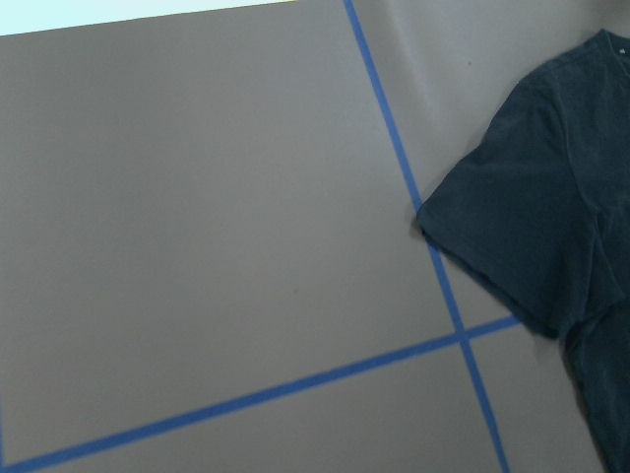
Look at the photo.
**What distance separates pixel x=462, y=375 from the camera?**
about 42.5 cm

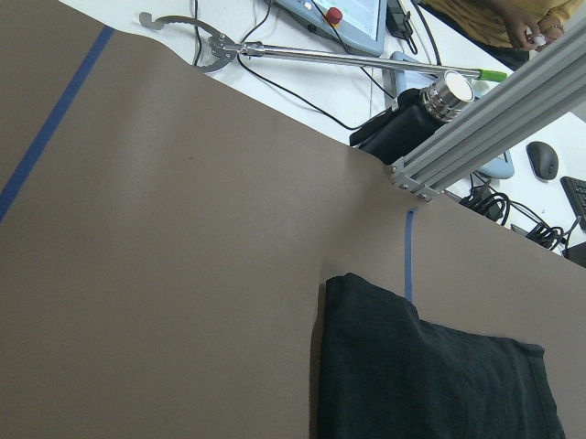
**What distance separates pixel x=363, y=174 from the camera?**
about 53.6 cm

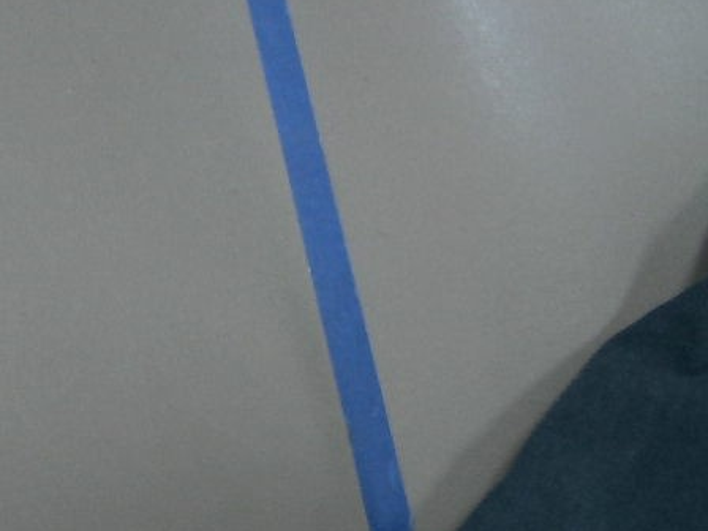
**What distance separates pixel x=553, y=206 from the camera?**
about 19.0 cm

